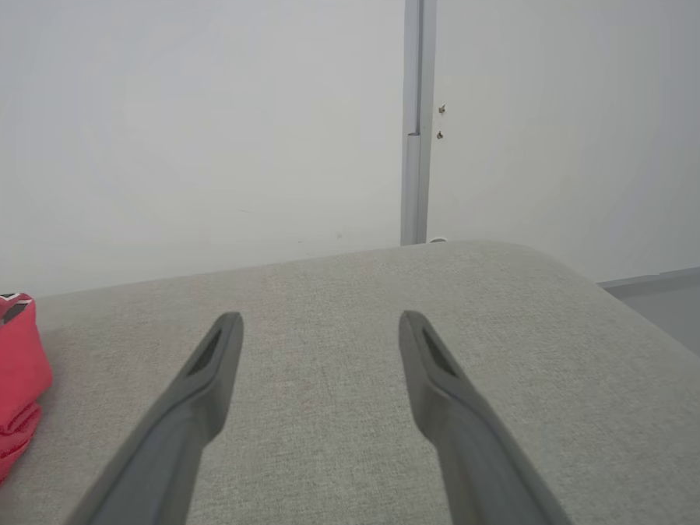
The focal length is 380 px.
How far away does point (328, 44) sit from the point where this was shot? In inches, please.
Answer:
19.6 inches
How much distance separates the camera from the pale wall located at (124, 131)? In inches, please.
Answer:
18.7 inches
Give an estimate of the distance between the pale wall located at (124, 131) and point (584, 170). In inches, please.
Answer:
30.5 inches
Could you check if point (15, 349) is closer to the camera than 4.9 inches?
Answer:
nope
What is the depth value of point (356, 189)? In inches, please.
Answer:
23.6 inches
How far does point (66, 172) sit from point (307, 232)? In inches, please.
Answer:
13.8 inches
